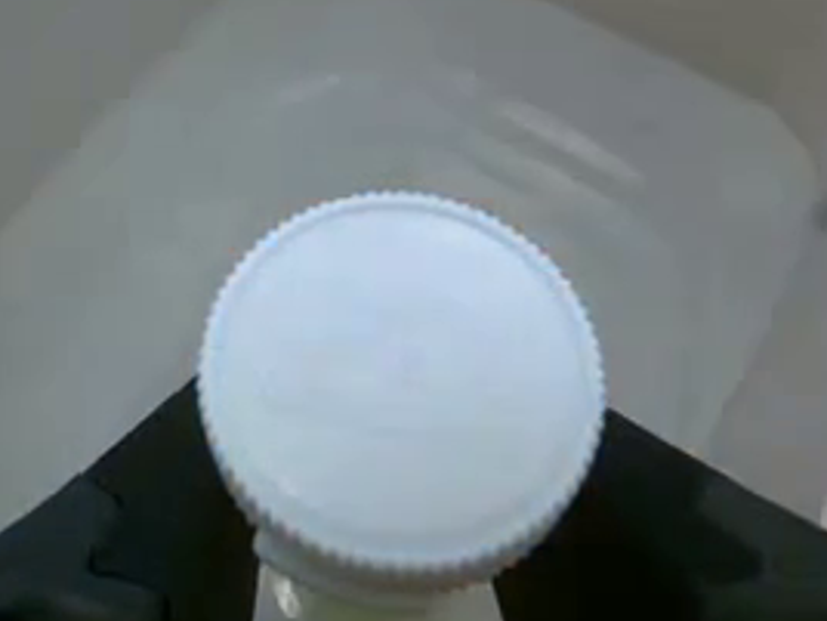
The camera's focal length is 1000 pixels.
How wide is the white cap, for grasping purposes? about 2.9 centimeters
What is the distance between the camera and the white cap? about 7.1 centimeters
